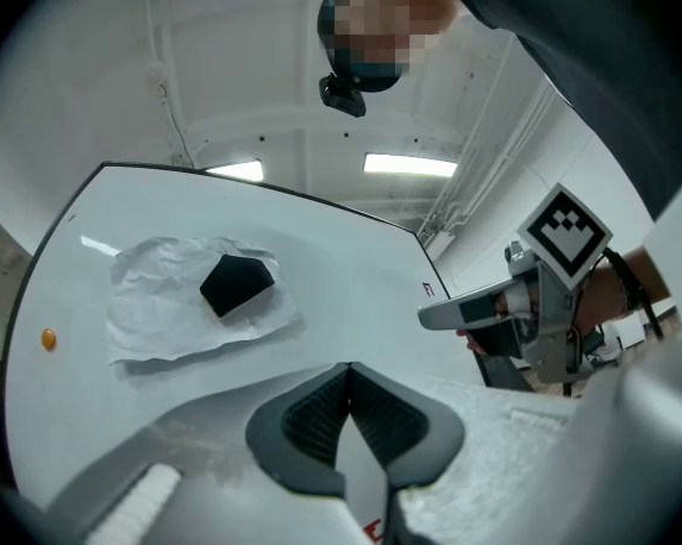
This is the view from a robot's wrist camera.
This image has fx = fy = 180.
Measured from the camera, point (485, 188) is 2.15 m away.
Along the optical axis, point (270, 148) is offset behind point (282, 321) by 1.70 m.
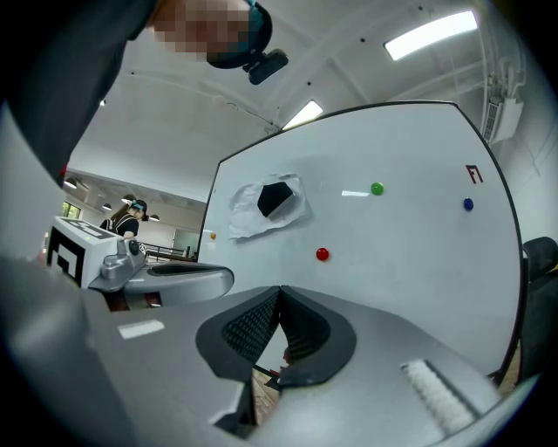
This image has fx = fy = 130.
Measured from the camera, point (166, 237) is 4.05 m away.
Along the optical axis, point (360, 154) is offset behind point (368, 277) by 0.08 m.
